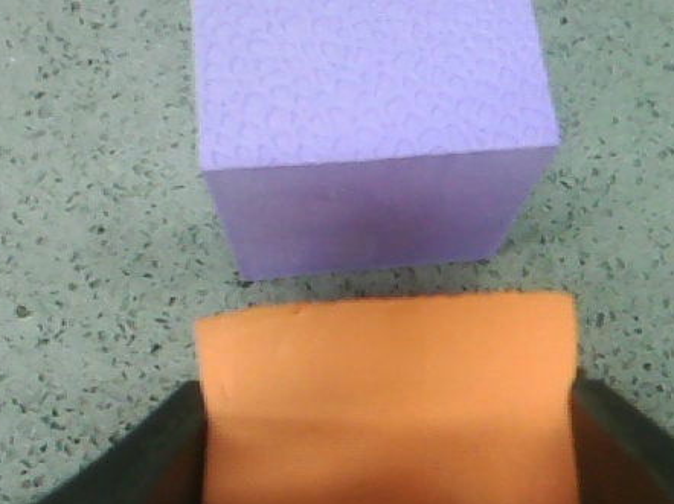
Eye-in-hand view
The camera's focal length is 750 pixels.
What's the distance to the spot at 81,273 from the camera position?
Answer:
Its depth is about 179 mm.
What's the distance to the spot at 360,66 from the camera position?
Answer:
Its depth is about 129 mm.
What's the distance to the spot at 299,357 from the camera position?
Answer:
Its depth is about 108 mm.
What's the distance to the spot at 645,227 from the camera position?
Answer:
Its depth is about 182 mm.
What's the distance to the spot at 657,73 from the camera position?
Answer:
Its depth is about 198 mm.
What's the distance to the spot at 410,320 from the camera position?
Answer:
Its depth is about 110 mm.
